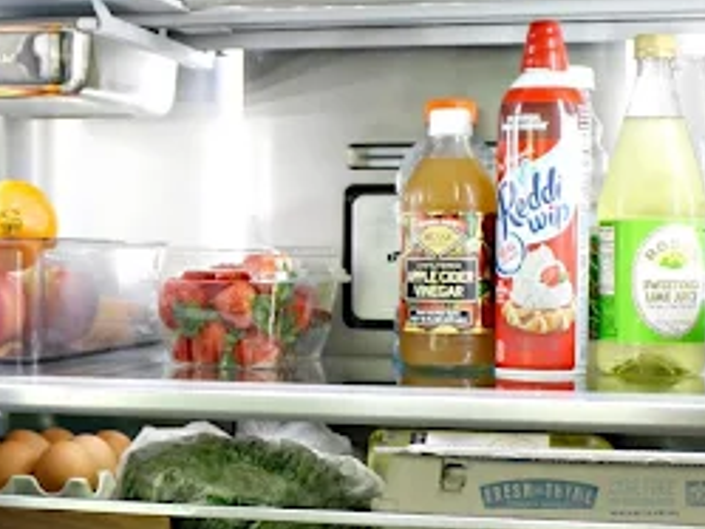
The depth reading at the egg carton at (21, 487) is 5 ft.
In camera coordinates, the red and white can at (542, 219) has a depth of 5 ft.
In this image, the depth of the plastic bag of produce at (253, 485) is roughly 5 ft.
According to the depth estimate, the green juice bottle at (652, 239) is 5 ft from the camera.
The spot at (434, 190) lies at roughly 5 ft from the camera.
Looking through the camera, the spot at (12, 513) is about 5 ft away.
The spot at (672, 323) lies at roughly 5 ft from the camera.
